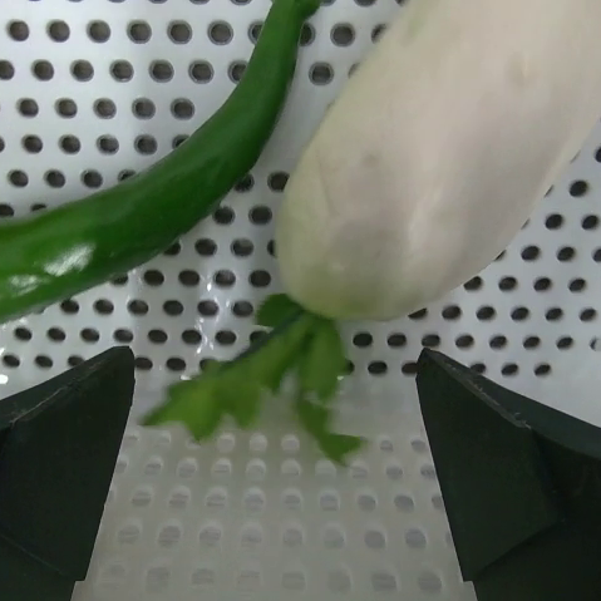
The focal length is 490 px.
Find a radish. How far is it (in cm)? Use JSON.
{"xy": [456, 149], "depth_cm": 11.9}
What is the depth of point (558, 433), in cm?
8.1
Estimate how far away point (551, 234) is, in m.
0.165
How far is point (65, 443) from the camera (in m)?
0.103
